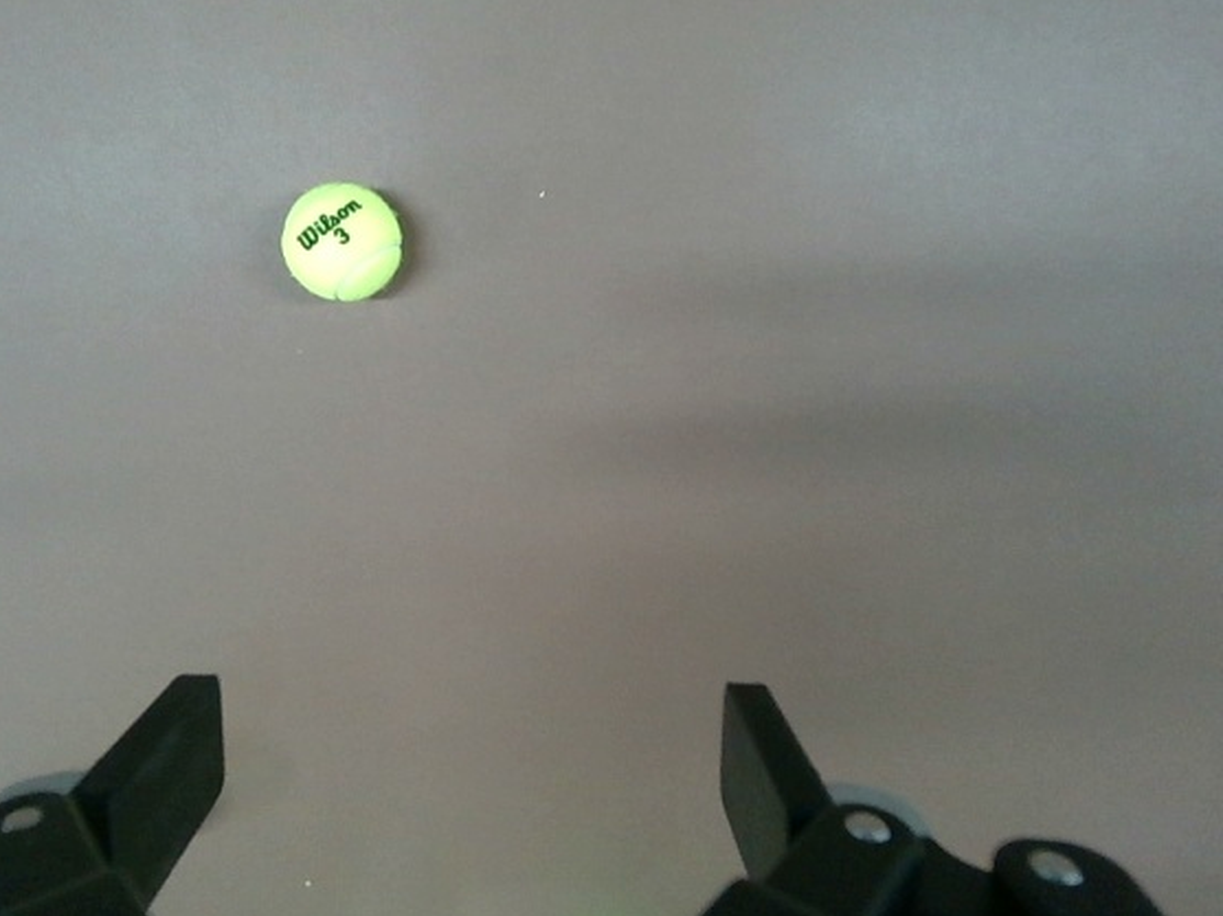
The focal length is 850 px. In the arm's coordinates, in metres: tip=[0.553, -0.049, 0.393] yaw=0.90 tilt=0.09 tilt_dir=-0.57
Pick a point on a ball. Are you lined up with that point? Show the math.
Ball: at (341, 242)
Going straight down, the gripper lands at: (505, 396)
Offset right in the image ≈ -0.088 m
Offset up in the image ≈ 0.100 m
Image right, in the arm's axes = (cos(yaw), sin(yaw)) = (cos(0.90), sin(0.90)) = (0.622, 0.783)
Image up, in the arm's axes = (-sin(yaw), cos(yaw)) = (-0.783, 0.622)
Move = offset right * image right + offset up * image up = -0.088 * (0.622, 0.783) + 0.100 * (-0.783, 0.622) = (-0.133, -0.007) m
Goal = tip + move = (0.553, -0.049) + (-0.133, -0.007) = (0.420, -0.056) m
Distance to move = sqrt((-0.133)^2 + (-0.007)^2) = 0.133 m
Lined up (within 0.02 m)? 0.133 >= 0.02, so no
